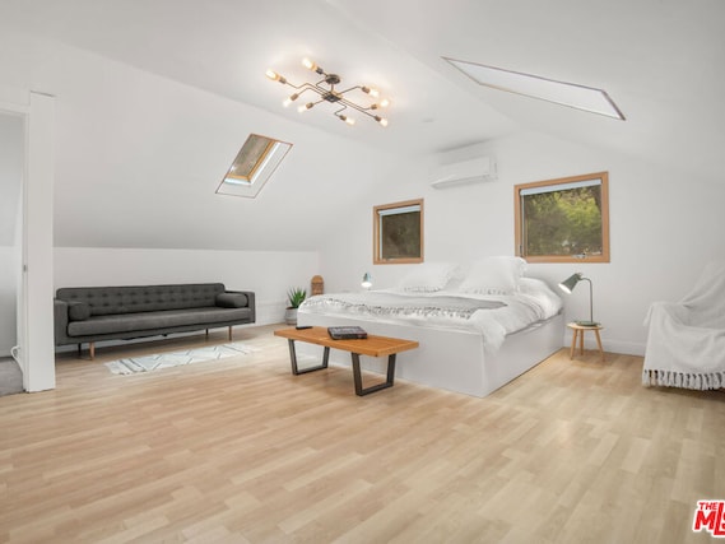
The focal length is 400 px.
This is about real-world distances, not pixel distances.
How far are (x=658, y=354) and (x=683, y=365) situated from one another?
0.17m

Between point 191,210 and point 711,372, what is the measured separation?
5.60 meters

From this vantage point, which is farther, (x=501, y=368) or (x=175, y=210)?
(x=175, y=210)

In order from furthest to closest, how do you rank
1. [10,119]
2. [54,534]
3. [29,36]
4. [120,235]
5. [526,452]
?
[120,235]
[10,119]
[29,36]
[526,452]
[54,534]

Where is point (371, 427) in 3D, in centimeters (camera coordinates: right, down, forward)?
(5, 98, 253)

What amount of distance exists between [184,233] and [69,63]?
8.90ft

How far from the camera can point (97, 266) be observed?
518cm

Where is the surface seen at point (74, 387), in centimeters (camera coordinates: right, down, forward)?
(-246, 99, 332)

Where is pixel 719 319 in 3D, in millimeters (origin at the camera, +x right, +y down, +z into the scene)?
(2997, 397, 3511)

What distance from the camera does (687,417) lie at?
274 cm

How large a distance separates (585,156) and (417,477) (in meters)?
4.34

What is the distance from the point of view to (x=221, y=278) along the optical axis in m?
6.42

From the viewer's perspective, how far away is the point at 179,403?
297cm

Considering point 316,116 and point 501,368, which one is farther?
point 316,116

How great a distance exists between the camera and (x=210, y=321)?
520 cm

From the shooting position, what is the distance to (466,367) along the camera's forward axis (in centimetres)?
319

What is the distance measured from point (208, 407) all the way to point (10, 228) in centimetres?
351

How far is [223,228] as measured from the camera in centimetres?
596

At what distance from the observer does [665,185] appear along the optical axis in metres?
4.28

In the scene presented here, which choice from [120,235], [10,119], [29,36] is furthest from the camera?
[120,235]

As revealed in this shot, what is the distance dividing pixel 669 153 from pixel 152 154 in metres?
4.92

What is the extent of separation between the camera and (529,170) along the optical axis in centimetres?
518
